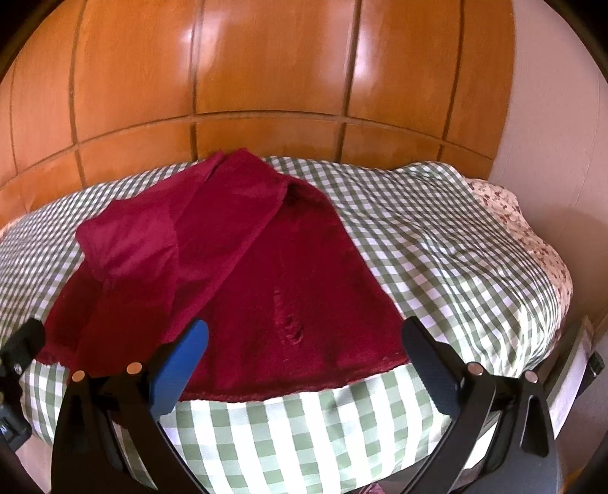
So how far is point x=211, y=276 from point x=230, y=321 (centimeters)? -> 5.9 centimeters
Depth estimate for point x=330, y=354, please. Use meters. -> 0.192 meters
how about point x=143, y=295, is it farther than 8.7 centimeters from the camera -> Yep
